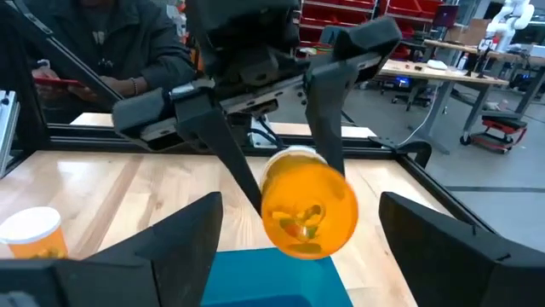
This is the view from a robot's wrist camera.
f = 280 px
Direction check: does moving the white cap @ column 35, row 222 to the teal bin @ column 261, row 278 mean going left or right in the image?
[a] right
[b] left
[a]

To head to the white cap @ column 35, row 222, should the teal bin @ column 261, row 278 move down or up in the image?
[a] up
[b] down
[a]

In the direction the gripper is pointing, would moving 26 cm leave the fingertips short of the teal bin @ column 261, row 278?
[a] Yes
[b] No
[b]

